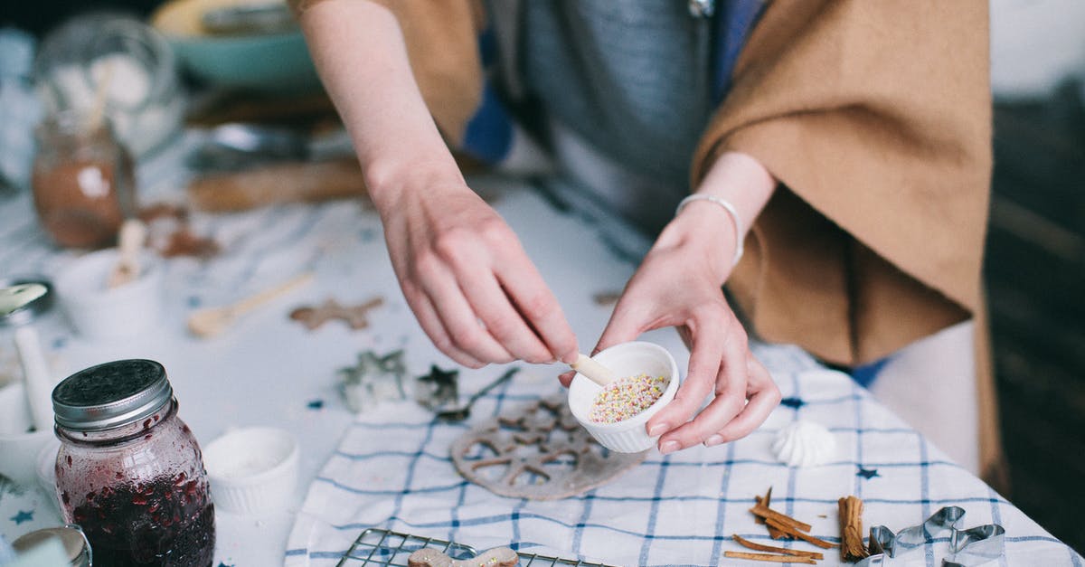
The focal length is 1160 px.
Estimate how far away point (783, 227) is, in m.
0.872
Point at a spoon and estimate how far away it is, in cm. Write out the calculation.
Position in the image: (234, 311)
Endpoints: (190, 330), (311, 275)
Span in pixels = √((311 − 190)² + (330 − 275)²) = 133 px
Real span ≈ 10.9 cm
Depth = focal length × real span ÷ span in pixels = 1160 × 10.9 ÷ 133 = 95.1 cm
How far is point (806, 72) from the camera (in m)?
0.769
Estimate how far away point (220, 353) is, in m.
0.917
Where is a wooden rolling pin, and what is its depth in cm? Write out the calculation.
Position in the image: (278, 185)
Endpoints: (189, 194), (360, 174)
Span in pixels = √((360 − 189)² + (194 − 174)²) = 172 px
Real span ≈ 17.3 cm
Depth = focal length × real span ÷ span in pixels = 1160 × 17.3 ÷ 172 = 116.7 cm
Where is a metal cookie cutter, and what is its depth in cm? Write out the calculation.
Position in the image: (932, 530)
Endpoints: (869, 544), (1004, 538)
Span in pixels = √((1004 − 869)² + (544 − 538)²) = 135 px
Real span ≈ 7.5 cm
Depth = focal length × real span ÷ span in pixels = 1160 × 7.5 ÷ 135 = 64.4 cm
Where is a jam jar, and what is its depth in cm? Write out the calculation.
Position in the image: (132, 468)
Endpoints: (93, 366), (169, 566)
Span in pixels = √((169 − 93)² + (566 − 366)²) = 214 px
Real span ≈ 11.9 cm
Depth = focal length × real span ÷ span in pixels = 1160 × 11.9 ÷ 214 = 64.5 cm
